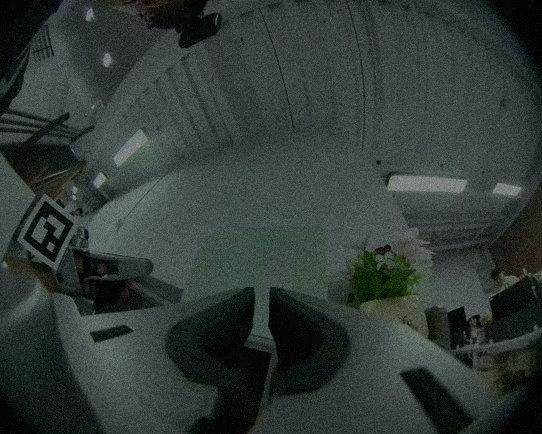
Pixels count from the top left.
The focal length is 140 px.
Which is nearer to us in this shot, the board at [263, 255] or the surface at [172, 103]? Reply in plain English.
The board at [263, 255] is in front.
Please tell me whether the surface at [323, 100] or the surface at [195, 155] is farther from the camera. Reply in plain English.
The surface at [195, 155], it's more distant.
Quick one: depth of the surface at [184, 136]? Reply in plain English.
That's 141.3 cm.
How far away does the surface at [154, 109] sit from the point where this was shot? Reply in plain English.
114.1 cm.
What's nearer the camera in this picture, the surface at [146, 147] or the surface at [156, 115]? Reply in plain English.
The surface at [156, 115] is the nearer one.
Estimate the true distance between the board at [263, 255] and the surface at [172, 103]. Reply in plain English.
About 193.7 cm.
